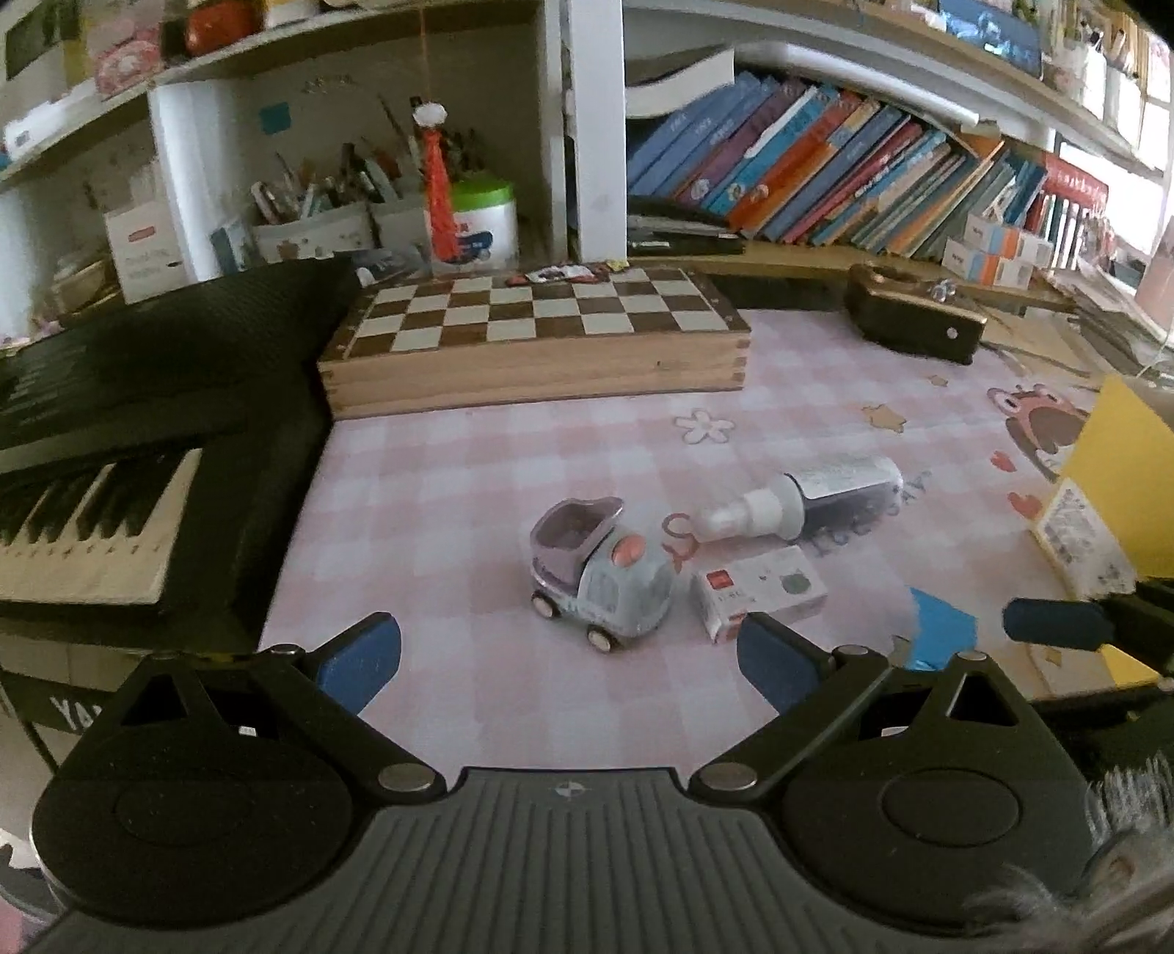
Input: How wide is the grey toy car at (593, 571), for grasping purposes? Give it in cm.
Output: 6.3 cm
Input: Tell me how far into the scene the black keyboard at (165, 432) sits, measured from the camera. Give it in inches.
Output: 11.9 in
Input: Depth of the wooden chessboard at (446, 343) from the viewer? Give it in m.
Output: 0.331 m
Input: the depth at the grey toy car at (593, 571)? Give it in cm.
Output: 20.7 cm
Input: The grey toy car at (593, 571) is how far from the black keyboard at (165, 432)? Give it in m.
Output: 0.309 m
